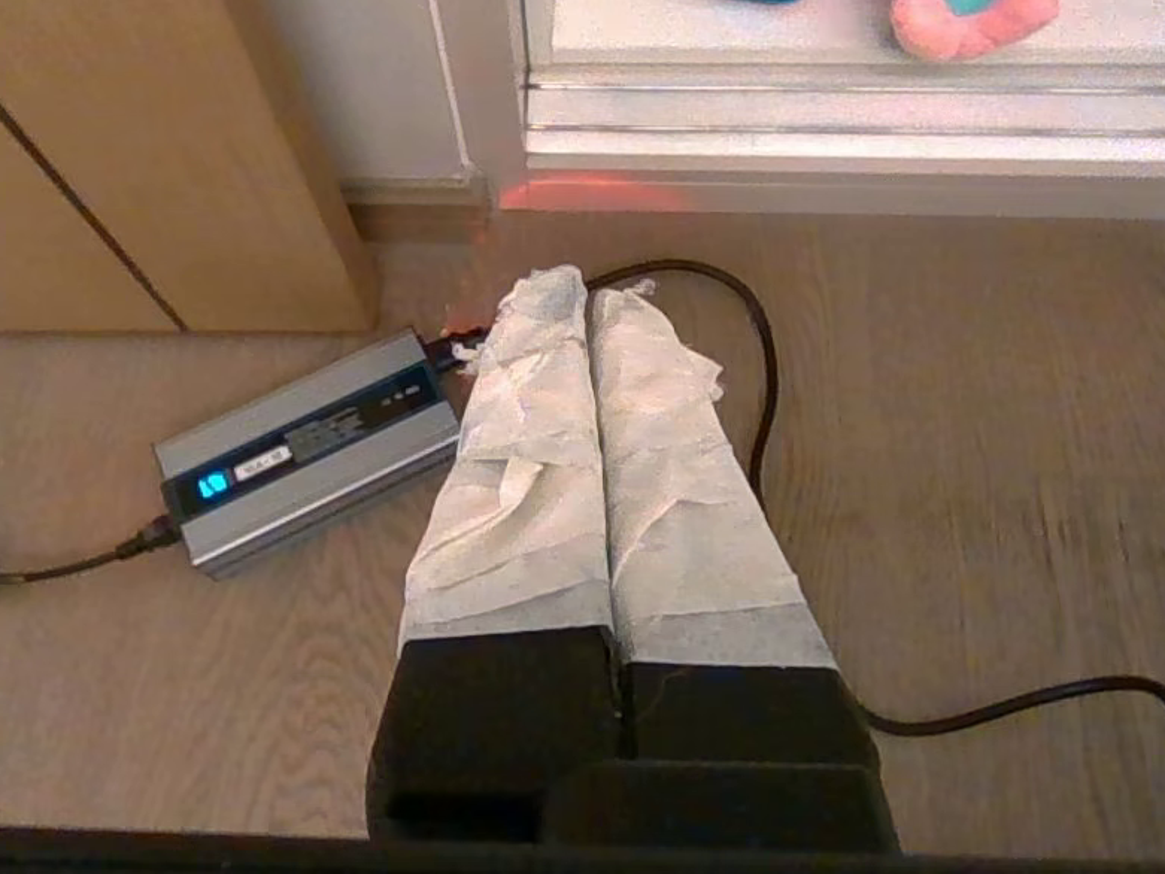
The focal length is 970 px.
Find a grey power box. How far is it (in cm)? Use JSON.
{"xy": [354, 428], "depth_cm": 72.3}
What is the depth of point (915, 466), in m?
0.727
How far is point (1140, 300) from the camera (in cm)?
76.7
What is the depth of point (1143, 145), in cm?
74.4
